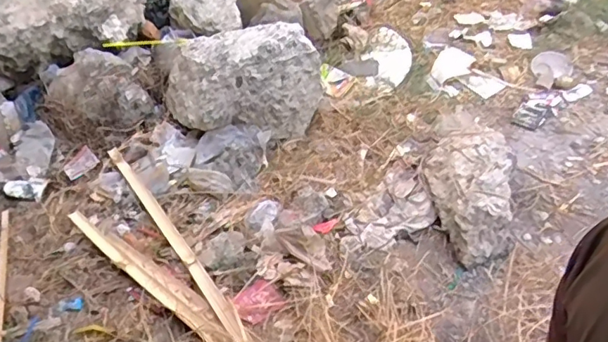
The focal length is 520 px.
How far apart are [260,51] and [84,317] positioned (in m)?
0.600

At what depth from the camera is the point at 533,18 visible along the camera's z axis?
4.448 feet

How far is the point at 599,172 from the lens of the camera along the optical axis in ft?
3.423

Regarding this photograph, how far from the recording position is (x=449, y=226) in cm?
94.8

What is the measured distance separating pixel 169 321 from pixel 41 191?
1.558ft

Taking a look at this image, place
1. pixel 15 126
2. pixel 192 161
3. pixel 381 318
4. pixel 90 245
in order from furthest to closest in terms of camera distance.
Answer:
pixel 15 126, pixel 192 161, pixel 90 245, pixel 381 318

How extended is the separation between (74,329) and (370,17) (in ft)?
3.484

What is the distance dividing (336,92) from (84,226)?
64.3 cm

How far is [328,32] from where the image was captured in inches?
52.55

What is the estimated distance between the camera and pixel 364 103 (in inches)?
48.80

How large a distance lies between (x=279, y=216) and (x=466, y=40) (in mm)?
701

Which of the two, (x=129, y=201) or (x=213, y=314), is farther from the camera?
(x=129, y=201)

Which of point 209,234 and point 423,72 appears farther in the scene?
point 423,72

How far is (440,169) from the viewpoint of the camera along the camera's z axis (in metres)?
1.015

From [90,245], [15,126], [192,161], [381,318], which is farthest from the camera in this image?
[15,126]

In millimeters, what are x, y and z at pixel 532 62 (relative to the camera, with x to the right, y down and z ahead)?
(553, -264, 1260)

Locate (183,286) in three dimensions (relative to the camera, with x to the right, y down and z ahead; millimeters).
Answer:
(-215, 207, 928)

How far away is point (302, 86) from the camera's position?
1.116 metres

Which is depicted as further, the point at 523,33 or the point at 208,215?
the point at 523,33

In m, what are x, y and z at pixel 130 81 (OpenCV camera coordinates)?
(-0.398, -0.206, 1.192)

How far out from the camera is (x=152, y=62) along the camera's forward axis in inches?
52.04

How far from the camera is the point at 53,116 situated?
1.192 m

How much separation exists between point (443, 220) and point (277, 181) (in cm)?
35.0
